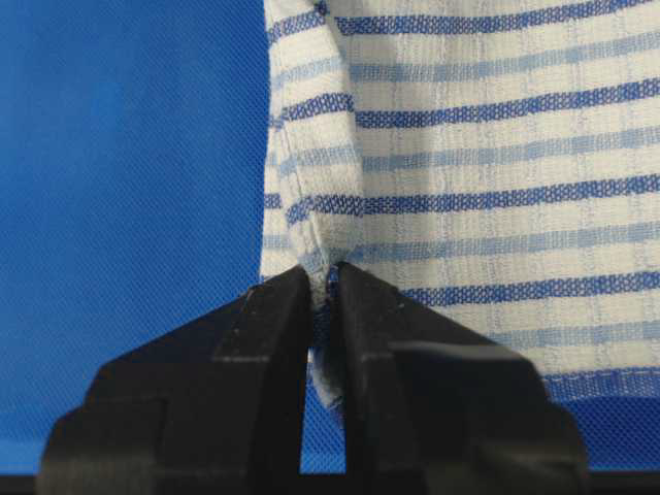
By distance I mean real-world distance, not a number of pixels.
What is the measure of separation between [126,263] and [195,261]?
23 millimetres

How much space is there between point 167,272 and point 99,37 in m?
0.09

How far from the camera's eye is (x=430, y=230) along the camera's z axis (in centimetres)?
19.5

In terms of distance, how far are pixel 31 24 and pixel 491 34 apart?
162 mm

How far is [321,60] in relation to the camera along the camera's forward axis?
0.601ft

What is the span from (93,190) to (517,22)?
0.475ft

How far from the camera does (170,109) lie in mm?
226

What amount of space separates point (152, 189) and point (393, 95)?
84mm

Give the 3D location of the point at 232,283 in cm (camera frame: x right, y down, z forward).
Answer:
(-2.9, 0.8, 21.1)

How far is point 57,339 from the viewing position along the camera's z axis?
0.21 metres

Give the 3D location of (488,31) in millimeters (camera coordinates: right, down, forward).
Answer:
(48, -67, 200)

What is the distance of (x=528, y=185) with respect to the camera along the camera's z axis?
195 millimetres

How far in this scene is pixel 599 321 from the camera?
0.621 feet

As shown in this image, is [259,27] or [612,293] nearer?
[612,293]

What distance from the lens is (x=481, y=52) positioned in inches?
7.85

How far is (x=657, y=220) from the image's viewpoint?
0.19 m

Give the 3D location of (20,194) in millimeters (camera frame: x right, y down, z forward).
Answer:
(-104, -21, 227)

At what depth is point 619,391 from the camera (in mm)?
188

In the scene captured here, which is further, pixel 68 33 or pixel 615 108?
pixel 68 33

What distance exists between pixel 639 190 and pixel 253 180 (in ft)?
0.38
